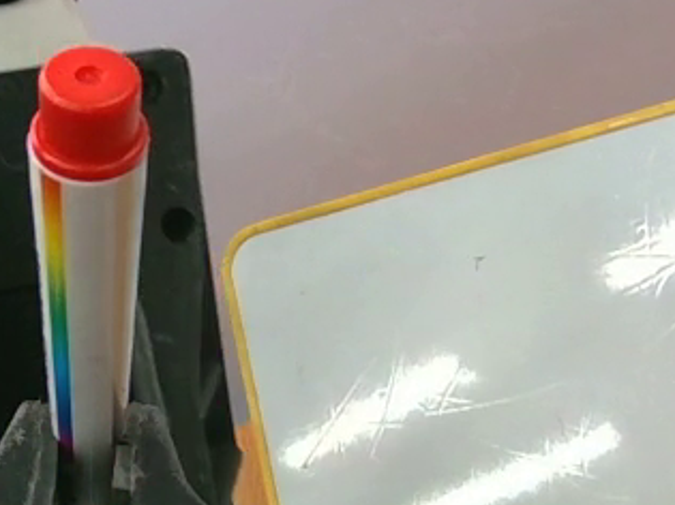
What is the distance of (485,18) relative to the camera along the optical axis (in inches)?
31.22

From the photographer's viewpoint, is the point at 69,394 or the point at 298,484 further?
the point at 298,484

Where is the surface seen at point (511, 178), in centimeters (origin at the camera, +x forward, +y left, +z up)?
(47.7, -8.0, 3.5)

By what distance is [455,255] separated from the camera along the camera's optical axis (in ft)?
1.584

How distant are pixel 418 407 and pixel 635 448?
99mm

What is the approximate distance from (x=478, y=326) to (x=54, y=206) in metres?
0.410

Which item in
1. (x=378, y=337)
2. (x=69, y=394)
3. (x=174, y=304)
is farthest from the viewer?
(x=378, y=337)

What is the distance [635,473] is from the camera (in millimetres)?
452

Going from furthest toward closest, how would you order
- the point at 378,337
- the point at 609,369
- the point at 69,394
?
1. the point at 378,337
2. the point at 609,369
3. the point at 69,394

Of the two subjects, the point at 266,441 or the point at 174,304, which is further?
the point at 266,441

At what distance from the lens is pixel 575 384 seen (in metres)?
0.463

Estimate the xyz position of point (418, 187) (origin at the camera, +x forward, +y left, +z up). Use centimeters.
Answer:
(49.1, -3.8, 3.2)

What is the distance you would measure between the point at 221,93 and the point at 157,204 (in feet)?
1.858

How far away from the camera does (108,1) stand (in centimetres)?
69.3

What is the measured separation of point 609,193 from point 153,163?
1.021 feet

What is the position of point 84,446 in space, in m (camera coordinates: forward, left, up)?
(0.117, 0.033, -0.026)

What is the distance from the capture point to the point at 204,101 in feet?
2.440

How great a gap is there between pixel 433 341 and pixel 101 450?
375mm

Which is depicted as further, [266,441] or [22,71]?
[266,441]

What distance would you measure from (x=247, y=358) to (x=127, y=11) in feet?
1.068

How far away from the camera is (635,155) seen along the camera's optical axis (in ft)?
1.512

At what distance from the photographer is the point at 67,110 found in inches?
2.88

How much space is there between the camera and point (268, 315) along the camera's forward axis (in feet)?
1.680
